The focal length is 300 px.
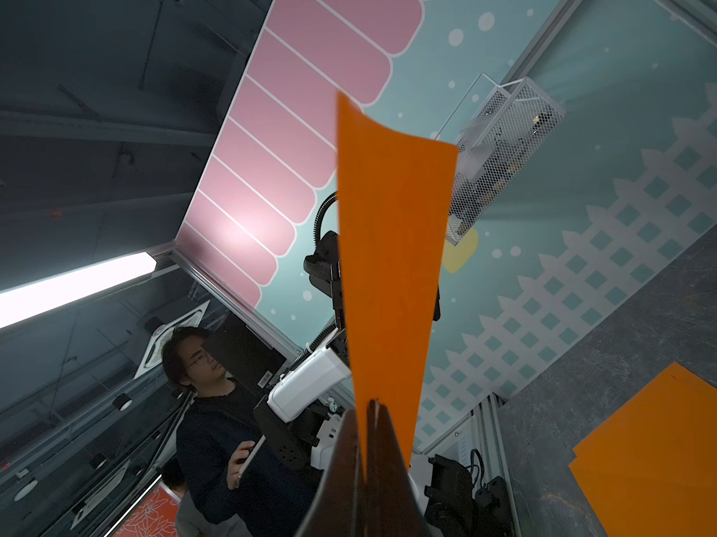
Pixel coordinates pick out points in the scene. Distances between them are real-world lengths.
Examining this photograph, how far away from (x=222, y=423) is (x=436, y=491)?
2.752 feet

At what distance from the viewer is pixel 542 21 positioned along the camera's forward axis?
527mm

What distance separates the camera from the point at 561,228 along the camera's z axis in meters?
0.611

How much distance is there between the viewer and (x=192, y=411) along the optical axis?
1.080m

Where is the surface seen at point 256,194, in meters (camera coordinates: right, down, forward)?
(-0.264, -0.181, 0.780)

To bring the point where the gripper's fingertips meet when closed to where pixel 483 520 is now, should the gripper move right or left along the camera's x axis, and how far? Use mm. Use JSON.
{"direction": "right", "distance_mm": 189}

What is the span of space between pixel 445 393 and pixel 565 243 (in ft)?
1.445

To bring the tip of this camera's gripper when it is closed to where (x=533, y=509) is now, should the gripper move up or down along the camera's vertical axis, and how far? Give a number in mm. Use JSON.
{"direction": "down", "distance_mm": 304}

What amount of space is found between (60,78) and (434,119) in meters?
2.592

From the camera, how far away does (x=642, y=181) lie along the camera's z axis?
553 millimetres

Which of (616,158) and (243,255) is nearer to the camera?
(616,158)

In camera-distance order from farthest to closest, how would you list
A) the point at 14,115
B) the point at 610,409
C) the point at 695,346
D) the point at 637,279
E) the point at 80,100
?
1. the point at 80,100
2. the point at 14,115
3. the point at 637,279
4. the point at 610,409
5. the point at 695,346

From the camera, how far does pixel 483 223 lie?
64.9cm

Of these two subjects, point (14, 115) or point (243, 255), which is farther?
point (14, 115)

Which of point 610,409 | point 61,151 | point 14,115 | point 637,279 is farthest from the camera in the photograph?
point 61,151

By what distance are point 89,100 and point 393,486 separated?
2.910m

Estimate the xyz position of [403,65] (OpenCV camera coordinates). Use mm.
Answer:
(93, -392, 609)

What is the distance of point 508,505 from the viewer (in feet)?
1.702

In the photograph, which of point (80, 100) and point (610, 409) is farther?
point (80, 100)

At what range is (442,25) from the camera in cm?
57.2

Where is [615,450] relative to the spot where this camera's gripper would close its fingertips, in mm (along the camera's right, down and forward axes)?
(358, 189, 327)

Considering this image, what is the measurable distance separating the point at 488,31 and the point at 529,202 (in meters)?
0.314

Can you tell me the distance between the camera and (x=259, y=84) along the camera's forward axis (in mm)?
698

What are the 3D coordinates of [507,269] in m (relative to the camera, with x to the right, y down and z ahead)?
(0.330, 0.001, 0.662)

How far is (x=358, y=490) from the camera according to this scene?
0.072m

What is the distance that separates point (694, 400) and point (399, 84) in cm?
66.1

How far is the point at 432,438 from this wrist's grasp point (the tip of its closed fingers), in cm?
86.3
